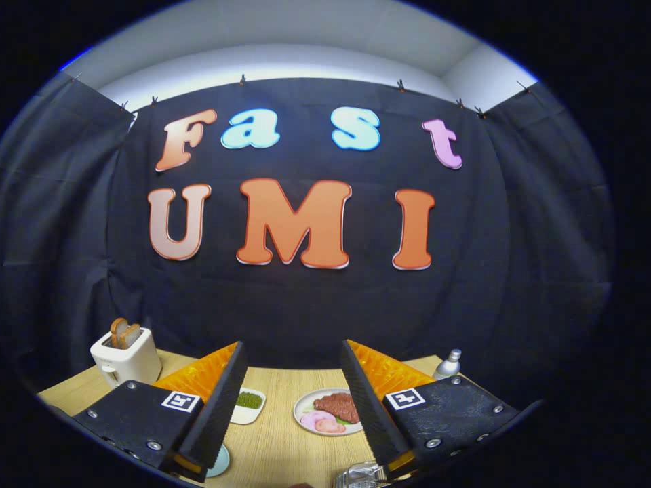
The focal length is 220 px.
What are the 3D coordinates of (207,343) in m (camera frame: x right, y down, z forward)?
(-0.447, 0.449, 0.691)

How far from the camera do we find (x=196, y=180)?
67.9 centimetres

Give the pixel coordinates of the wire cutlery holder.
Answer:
[359, 475]

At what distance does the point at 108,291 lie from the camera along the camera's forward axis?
61.4cm

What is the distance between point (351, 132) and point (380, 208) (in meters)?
0.344

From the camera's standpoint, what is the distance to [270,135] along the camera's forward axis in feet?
2.304

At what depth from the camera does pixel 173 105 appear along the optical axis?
0.675 m

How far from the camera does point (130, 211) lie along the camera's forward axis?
0.660 meters

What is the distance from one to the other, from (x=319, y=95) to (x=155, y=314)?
4.165 ft

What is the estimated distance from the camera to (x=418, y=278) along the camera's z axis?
2.403 feet

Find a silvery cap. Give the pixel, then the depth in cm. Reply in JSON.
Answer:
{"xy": [456, 354], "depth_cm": 37.3}

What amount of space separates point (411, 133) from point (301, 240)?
26.35 inches

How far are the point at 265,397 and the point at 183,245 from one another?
0.636 m

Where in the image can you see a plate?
(219, 463)

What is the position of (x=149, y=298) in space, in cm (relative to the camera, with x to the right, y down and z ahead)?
(-72.7, 26.0, 68.8)

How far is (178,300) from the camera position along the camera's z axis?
684 millimetres

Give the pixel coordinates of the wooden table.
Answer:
[279, 447]

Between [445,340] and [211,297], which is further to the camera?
[445,340]

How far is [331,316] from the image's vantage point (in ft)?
2.307

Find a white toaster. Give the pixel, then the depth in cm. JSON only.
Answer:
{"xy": [126, 355], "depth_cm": 27.5}

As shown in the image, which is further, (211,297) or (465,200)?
(465,200)
